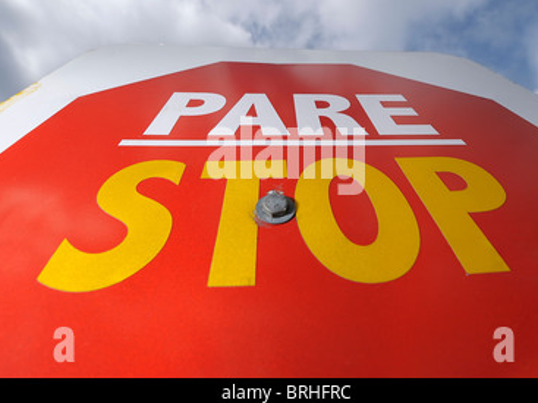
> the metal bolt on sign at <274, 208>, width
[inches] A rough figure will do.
1 in.
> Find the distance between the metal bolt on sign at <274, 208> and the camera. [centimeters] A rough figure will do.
25 cm.
